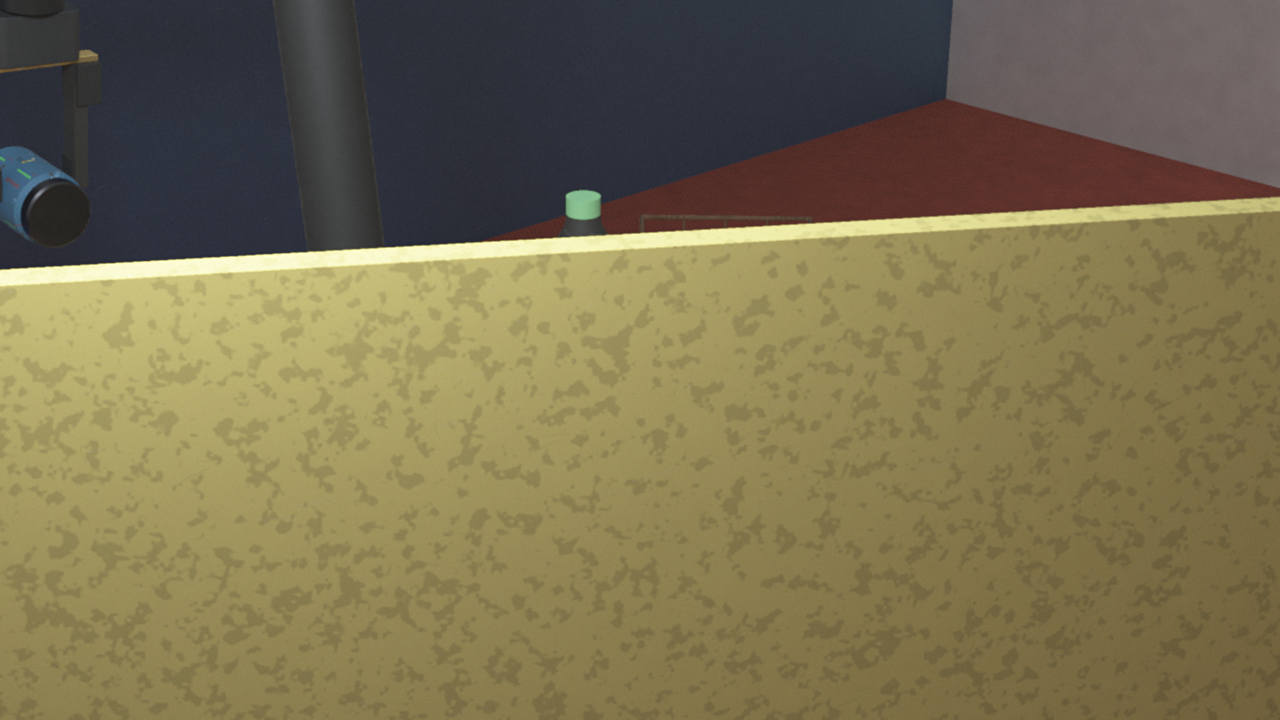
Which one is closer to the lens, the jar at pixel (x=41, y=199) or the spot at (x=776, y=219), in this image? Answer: The jar at pixel (x=41, y=199).
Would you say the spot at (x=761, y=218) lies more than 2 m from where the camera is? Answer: Yep.
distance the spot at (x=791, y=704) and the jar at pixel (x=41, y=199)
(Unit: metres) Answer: About 1.01 m.
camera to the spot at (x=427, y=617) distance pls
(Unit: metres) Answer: About 1.04 m.
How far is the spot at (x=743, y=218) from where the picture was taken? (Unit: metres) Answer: About 2.37 m.
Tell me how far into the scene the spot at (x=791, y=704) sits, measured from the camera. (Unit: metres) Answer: About 1.11 m.
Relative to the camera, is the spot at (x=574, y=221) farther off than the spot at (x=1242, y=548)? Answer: Yep.
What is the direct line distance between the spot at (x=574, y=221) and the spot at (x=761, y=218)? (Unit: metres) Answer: About 0.67 m.
